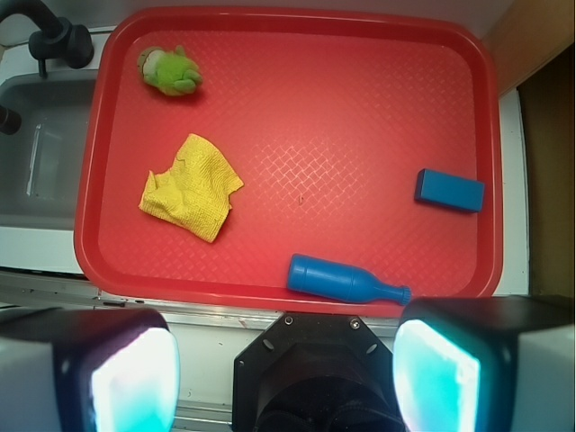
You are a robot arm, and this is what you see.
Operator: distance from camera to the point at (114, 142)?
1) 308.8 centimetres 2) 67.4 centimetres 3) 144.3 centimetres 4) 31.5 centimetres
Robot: 4
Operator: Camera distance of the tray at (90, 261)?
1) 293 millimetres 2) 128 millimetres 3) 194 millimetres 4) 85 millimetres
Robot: 1
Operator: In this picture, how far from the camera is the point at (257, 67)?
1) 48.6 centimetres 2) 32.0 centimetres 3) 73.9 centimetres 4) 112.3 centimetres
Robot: 2
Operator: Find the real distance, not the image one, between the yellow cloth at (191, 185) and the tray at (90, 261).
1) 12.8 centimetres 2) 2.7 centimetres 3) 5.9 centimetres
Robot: 1
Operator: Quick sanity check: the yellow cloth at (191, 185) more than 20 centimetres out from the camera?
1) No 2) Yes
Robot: 2
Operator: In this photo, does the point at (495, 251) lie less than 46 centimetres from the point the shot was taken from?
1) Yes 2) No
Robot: 1
